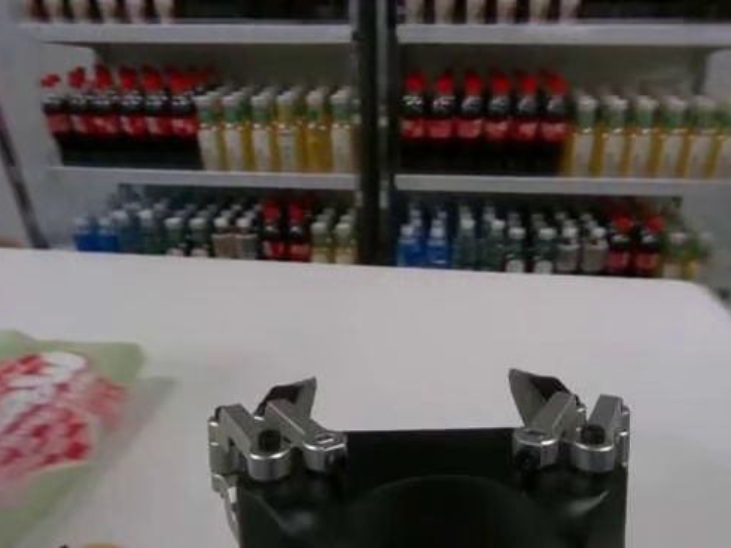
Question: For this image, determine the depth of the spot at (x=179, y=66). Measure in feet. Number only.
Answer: 5.1

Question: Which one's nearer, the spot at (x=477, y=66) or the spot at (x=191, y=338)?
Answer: spot at (x=191, y=338)

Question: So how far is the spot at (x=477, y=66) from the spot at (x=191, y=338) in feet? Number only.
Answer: 4.0

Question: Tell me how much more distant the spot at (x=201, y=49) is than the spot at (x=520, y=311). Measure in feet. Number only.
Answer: 3.2

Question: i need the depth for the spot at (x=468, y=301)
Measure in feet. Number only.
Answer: 1.8

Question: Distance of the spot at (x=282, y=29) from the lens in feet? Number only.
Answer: 3.9

